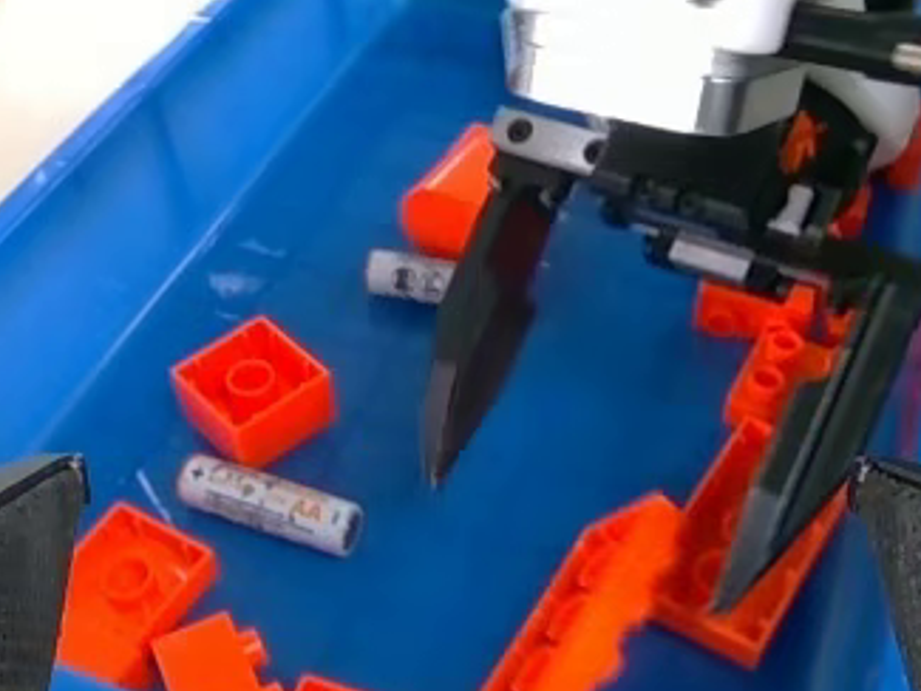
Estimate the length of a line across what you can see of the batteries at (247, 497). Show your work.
True span ≈ 4.7 cm
Edges: (178, 474), (356, 534)
Apparent span = √((356 − 178)² + (534 − 474)²) = 188 px
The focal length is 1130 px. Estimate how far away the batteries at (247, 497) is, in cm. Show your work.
Distance from the camera = focal length × true span / apparent span = 1130 × 4.7 / 188 = 28.2 cm
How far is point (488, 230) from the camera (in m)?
0.262
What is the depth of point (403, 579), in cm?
26.0
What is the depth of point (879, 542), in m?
0.097
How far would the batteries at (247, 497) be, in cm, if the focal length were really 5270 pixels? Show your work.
Distance from the camera = focal length × true span / apparent span = 5270 × 4.7 / 188 = 131.8 cm
